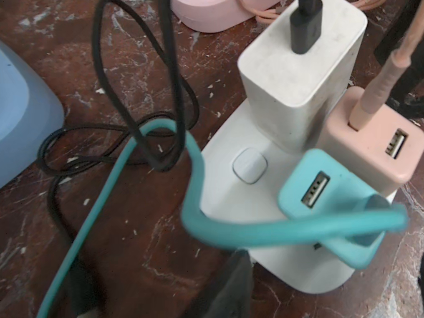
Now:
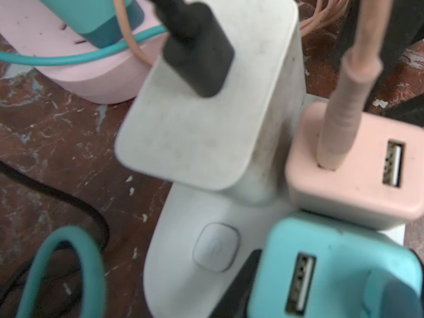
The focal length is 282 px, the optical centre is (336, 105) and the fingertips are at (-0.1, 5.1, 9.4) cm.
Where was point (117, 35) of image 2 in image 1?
out of view
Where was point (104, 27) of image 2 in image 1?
out of view
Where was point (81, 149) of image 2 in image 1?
[178, 59]
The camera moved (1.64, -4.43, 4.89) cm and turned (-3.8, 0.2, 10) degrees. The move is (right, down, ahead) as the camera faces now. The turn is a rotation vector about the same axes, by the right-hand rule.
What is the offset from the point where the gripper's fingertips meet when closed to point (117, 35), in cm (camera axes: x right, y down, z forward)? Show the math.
Same point in image 1: out of view, so can't triangulate
Depth by eye ~ 13.0 cm
Right of the camera ~ -10.2 cm
Down from the camera ~ -3.0 cm
From the fingertips = (right, down, depth) - fingertips = (-10.2, -3.0, 13.0) - (-0.1, 5.1, 9.4) = (-10.1, -8.1, 3.6) cm
Between the fingers? no
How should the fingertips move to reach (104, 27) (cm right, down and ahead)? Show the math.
Same point in image 1: out of view, so can't triangulate
Depth by eye ~ 12.3 cm
Right of the camera ~ -10.2 cm
Down from the camera ~ -3.2 cm
From the fingertips = (right, down, depth) - fingertips = (-10.2, -3.2, 12.3) - (-0.1, 5.1, 9.4) = (-10.1, -8.3, 2.9) cm
Between the fingers? no
